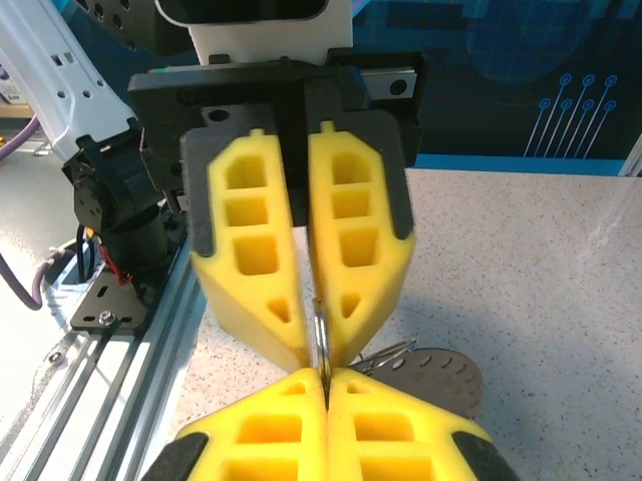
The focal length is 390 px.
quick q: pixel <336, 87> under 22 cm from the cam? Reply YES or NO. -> YES
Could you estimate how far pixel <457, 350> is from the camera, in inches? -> 14 in or so.
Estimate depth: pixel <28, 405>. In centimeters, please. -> Around 31 cm.
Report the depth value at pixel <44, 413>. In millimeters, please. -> I'd estimate 304 mm.
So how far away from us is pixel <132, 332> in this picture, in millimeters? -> About 361 mm.
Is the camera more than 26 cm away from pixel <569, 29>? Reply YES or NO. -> YES
